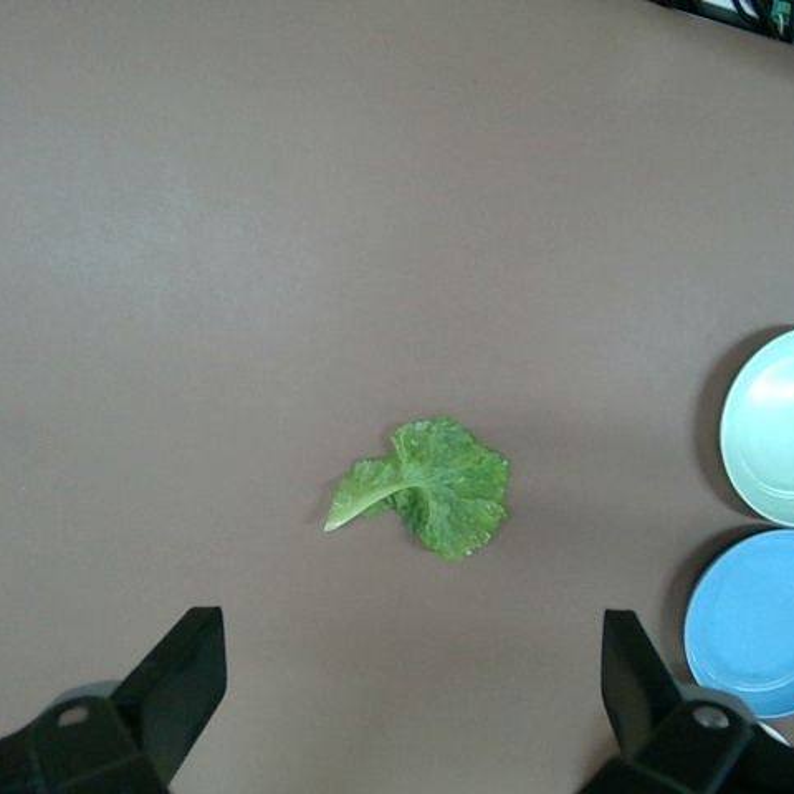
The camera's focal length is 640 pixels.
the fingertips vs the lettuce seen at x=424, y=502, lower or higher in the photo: lower
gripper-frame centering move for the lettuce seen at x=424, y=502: 17 millimeters to the left, 64 millimeters down
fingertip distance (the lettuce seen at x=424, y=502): 422 millimeters
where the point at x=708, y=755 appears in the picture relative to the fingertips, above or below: below
